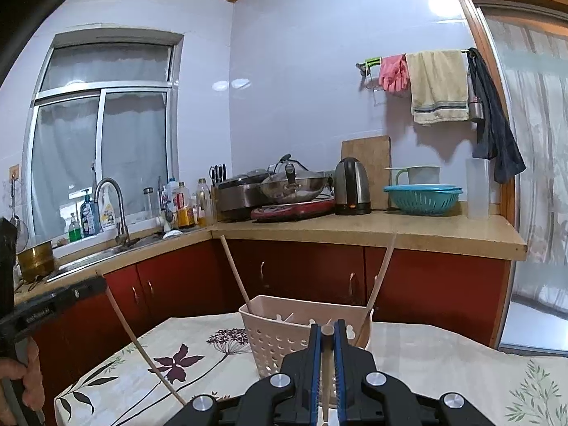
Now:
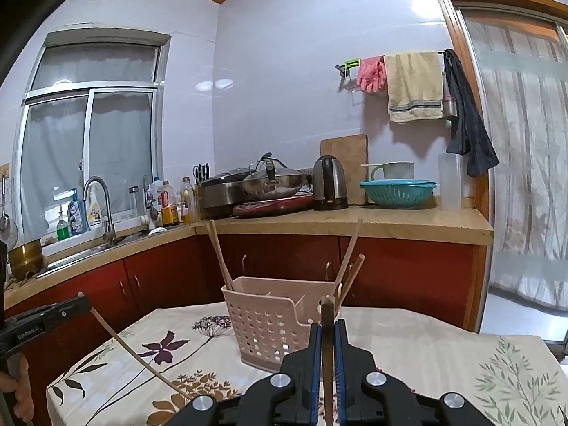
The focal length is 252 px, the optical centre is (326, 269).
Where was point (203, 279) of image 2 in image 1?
[220, 286]
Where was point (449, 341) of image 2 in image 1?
[480, 364]
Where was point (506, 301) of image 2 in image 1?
[526, 307]
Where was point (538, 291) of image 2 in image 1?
[558, 298]
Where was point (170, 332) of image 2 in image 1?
[183, 346]
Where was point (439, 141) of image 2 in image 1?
[465, 144]
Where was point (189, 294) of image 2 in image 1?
[205, 299]
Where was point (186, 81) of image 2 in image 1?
[202, 81]
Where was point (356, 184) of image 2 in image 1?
[380, 188]
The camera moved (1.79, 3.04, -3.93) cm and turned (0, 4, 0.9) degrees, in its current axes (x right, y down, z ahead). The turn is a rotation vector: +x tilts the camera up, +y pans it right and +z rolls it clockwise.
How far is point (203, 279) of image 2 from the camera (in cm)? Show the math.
Match in image 1: (220, 286)
Lens distortion: too large to triangulate
Depth ≈ 109.2 cm
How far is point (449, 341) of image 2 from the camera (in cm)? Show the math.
Match in image 1: (480, 364)
Lens distortion: too large to triangulate
Depth ≈ 42.4 cm
